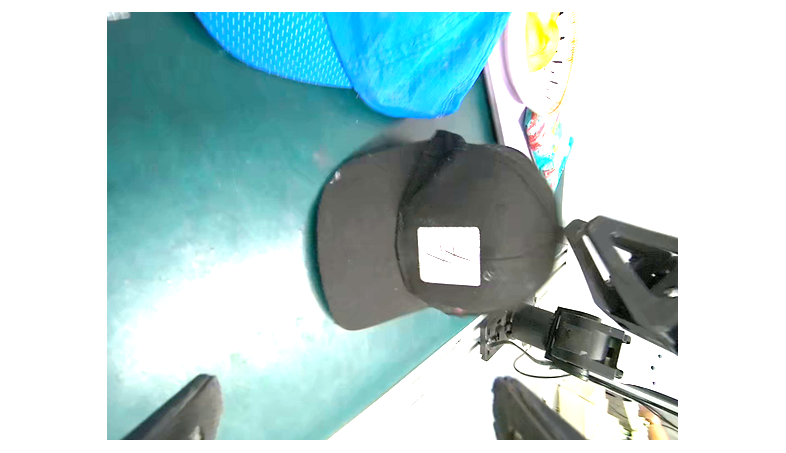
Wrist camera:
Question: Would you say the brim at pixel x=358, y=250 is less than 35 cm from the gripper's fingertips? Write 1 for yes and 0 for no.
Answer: 1

